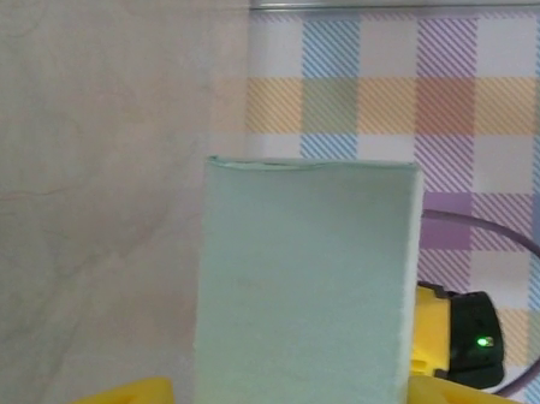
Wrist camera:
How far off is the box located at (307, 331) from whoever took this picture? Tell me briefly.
Looks like 84mm.
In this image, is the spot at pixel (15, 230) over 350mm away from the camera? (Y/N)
N.
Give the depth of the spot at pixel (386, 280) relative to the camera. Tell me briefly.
The camera is 81mm from the spot at pixel (386, 280).
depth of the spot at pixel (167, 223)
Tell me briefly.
Its depth is about 367mm.
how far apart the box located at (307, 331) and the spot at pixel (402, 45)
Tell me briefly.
approx 732mm
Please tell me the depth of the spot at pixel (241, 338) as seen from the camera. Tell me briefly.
Looks like 87mm.
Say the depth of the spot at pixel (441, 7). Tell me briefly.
About 718mm.
